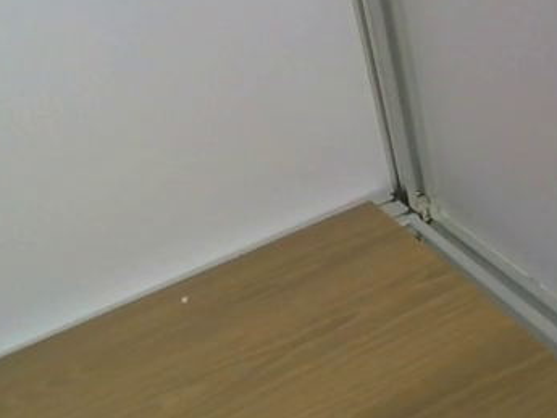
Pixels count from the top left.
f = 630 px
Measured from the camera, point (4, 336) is twenty-one inches away.
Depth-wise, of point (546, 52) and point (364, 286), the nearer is point (546, 52).
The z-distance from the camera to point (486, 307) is fifteen inches.
